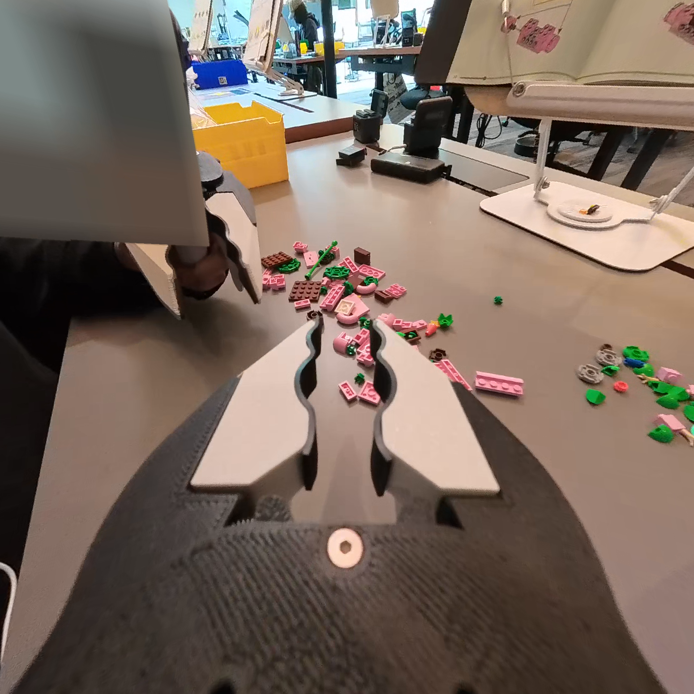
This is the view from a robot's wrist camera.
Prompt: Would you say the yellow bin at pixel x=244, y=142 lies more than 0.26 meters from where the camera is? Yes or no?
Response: Yes

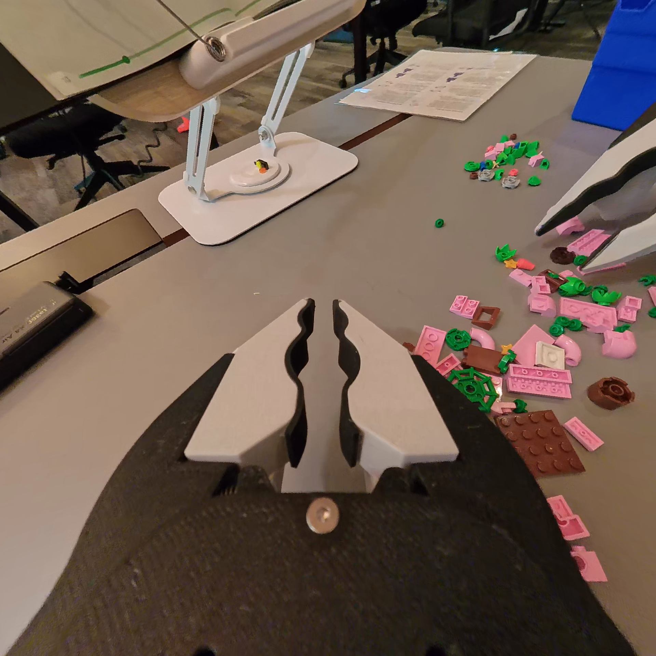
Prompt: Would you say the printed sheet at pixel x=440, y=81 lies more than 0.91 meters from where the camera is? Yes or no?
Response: No

